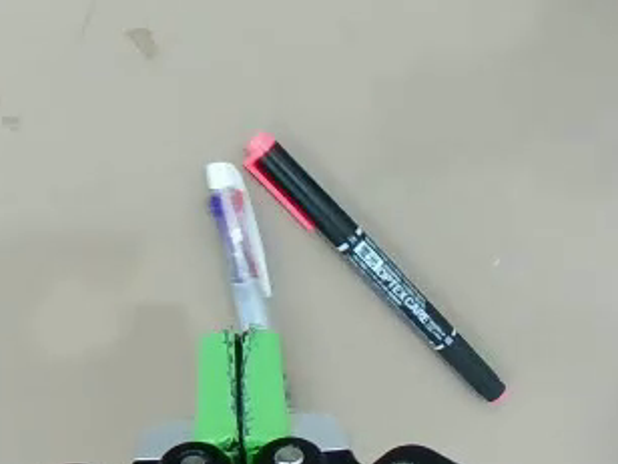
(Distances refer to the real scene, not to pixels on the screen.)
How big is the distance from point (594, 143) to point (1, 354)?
0.795ft

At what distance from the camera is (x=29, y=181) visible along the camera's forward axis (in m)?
0.24

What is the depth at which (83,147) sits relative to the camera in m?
0.24

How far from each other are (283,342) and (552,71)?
149 mm

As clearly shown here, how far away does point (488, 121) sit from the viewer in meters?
0.27

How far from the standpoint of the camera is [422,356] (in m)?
0.27

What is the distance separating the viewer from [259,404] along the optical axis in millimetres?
129

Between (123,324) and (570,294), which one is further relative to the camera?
(570,294)

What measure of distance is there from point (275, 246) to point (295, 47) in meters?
0.07

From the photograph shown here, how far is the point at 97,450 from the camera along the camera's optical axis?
0.808 feet

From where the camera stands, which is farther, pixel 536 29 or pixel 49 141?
pixel 536 29

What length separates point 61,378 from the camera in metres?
0.24

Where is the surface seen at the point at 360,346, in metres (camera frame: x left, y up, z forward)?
(-0.019, -0.042, 0.263)

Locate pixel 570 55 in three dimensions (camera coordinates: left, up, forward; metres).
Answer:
(-0.108, 0.070, 0.278)

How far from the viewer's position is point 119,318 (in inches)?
9.72

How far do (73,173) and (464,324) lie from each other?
154 millimetres

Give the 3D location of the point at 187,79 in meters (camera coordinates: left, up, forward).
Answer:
(0.042, 0.054, 0.250)

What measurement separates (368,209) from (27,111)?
127 mm

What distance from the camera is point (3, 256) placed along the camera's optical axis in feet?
0.78

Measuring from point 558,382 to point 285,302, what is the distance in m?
0.12

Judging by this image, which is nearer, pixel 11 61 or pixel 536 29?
pixel 11 61
